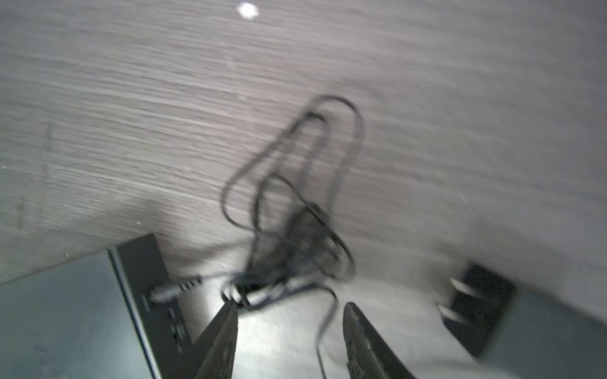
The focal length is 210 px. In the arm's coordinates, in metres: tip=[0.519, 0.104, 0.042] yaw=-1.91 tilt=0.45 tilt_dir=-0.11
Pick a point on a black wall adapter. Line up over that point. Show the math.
Black wall adapter: at (476, 311)
Where the gripper would land: (292, 287)
Error right in the image ≈ 0.085 m
Error up in the image ≈ -0.001 m
Image right, in the arm's axes = (cos(yaw), sin(yaw)) = (cos(-1.91), sin(-1.91)) = (-0.333, -0.943)
Image up, in the arm's axes = (-sin(yaw), cos(yaw)) = (0.943, -0.333)
Move = error right · image right + error up · image up = 0.085 · (-0.333, -0.943) + (-0.001) · (0.943, -0.333) = (-0.029, -0.080) m
Target = tip + move = (0.519, 0.104) + (-0.029, -0.080) = (0.490, 0.024) m
Length of the move = √((-0.029)² + (-0.080)²) = 0.085 m
Lined up before the move (within 0.02 m)? 0.085 ≥ 0.02, so no
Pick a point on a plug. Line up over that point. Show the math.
Plug: at (177, 288)
Where the gripper would land: (292, 287)
Error right in the image ≈ -0.061 m
Error up in the image ≈ 0.002 m
Image right, in the arm's axes = (cos(yaw), sin(yaw)) = (cos(-1.91), sin(-1.91)) = (-0.333, -0.943)
Image up, in the arm's axes = (-sin(yaw), cos(yaw)) = (0.943, -0.333)
Move = error right · image right + error up · image up = -0.061 · (-0.333, -0.943) + 0.002 · (0.943, -0.333) = (0.022, 0.057) m
Target = tip + move = (0.519, 0.104) + (0.022, 0.057) = (0.541, 0.161) m
Length of the move = √(0.022² + 0.057²) = 0.061 m
Lined up before the move (within 0.02 m)? 0.061 ≥ 0.02, so no
